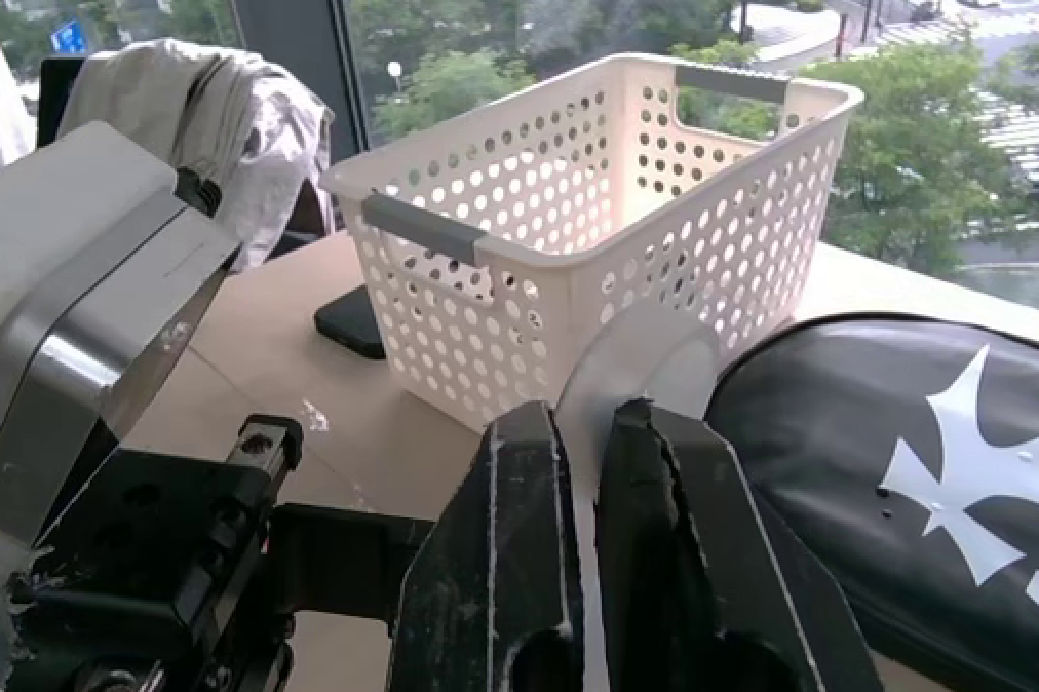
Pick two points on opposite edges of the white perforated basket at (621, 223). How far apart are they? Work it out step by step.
True size ≈ 25.1 cm
Edge pixels: (376, 314), (841, 143)
Apparent size = √((841 - 376)² + (314 - 143)²) = 495 px
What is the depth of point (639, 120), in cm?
50.2
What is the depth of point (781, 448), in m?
0.363
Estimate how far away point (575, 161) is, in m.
0.488
